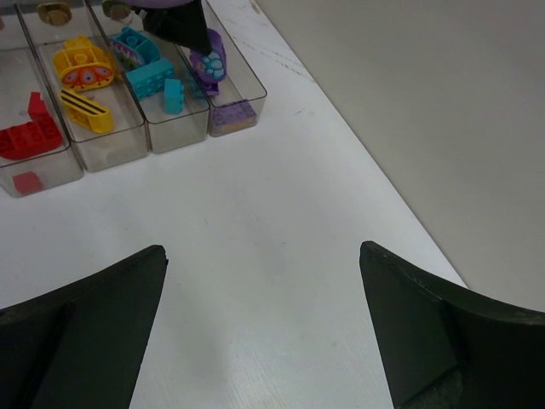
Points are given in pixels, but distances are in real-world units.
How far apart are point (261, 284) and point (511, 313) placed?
328 mm

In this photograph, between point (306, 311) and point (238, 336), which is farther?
point (306, 311)

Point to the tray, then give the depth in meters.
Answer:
(255, 94), 0.461 meters

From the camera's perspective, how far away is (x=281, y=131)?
489 mm

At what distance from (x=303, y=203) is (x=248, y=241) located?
0.093 m

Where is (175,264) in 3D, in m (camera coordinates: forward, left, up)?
(0.370, 0.108, -0.063)

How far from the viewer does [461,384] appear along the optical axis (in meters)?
0.070

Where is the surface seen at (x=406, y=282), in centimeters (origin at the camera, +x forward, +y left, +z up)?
(9.7, -3.8, -2.2)

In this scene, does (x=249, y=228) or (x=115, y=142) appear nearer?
(x=115, y=142)

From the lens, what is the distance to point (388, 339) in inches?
4.46

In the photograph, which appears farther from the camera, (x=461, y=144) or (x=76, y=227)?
(x=461, y=144)

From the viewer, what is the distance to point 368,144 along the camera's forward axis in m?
0.509

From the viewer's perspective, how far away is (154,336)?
1.096ft

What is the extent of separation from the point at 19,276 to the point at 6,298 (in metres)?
0.022

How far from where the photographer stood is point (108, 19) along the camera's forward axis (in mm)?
468

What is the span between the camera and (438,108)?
0.393 meters

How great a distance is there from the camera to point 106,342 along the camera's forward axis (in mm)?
97

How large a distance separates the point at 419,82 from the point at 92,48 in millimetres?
407
